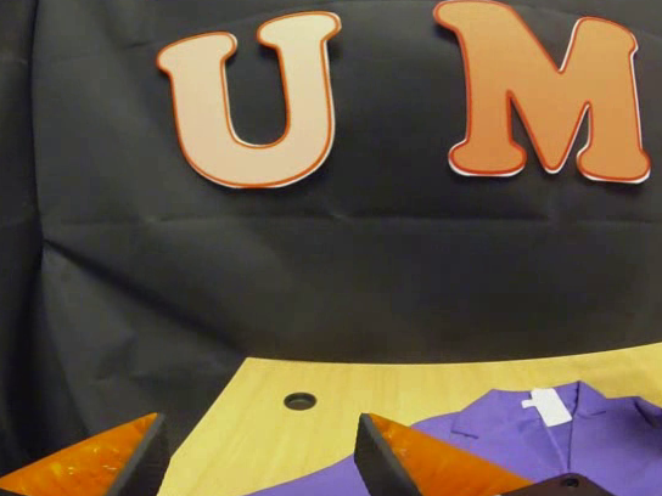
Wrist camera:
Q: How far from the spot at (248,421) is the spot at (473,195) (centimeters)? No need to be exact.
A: 54cm
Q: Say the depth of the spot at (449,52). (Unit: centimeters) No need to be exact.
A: Somewhere near 52cm.
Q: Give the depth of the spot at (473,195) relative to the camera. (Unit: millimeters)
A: Around 599mm.
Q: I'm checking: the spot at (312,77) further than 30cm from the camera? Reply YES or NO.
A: YES
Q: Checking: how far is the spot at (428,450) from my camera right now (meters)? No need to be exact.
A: 0.12m.
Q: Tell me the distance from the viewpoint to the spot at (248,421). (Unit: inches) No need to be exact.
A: The depth is 21in.
